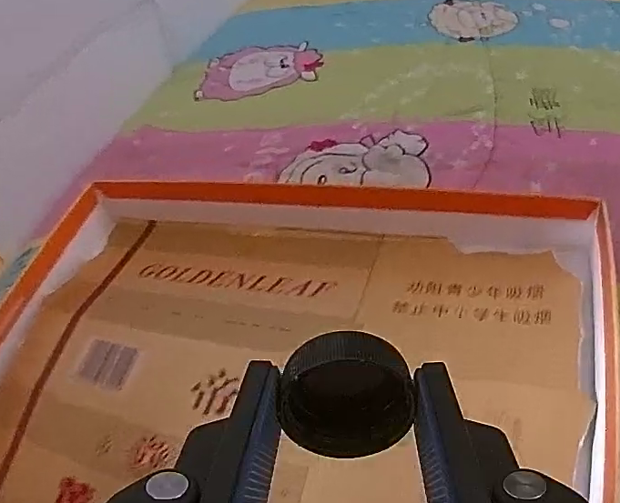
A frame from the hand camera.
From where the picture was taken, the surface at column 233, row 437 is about 9 cm away.
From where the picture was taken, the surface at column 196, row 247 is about 32 cm away.
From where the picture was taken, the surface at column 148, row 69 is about 52 cm away.
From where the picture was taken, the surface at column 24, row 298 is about 29 cm away.
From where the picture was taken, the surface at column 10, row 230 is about 38 cm away.
